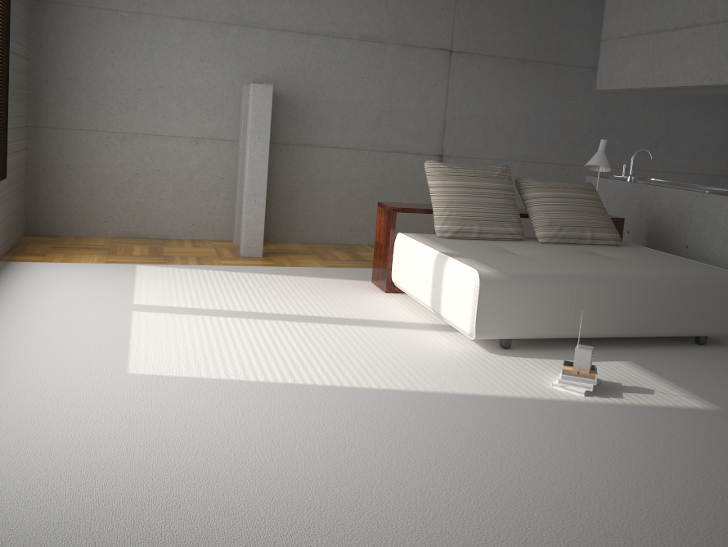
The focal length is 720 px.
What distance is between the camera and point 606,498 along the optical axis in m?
2.85

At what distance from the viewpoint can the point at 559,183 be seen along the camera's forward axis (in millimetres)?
6206

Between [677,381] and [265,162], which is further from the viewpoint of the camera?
[265,162]

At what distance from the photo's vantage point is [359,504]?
2.67m

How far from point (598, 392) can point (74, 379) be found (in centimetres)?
274

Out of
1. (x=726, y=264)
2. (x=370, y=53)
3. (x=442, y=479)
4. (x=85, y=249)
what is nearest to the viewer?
(x=442, y=479)

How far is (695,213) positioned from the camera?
21.0 feet

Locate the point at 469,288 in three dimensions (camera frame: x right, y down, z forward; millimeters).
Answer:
(662, 93, 4525)

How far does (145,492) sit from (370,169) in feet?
19.6

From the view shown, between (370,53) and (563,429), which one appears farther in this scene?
(370,53)

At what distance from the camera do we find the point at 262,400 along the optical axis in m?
3.57

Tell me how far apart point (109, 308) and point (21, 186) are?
9.21 feet

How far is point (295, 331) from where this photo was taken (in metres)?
4.74

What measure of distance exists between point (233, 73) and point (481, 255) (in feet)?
12.8

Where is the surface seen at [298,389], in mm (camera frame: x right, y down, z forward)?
(-332, 582, 3737)

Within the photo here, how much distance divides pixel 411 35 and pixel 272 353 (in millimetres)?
5035

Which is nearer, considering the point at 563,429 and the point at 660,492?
the point at 660,492

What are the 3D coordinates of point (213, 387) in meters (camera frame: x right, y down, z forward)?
(-0.75, 0.56, 3.68)

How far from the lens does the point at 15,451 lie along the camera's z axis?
9.45 feet

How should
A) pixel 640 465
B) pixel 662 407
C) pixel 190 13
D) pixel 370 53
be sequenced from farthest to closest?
1. pixel 370 53
2. pixel 190 13
3. pixel 662 407
4. pixel 640 465

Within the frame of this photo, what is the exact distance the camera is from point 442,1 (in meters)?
8.05

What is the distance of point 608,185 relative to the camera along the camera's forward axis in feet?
25.0

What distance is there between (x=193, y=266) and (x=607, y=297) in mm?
3571
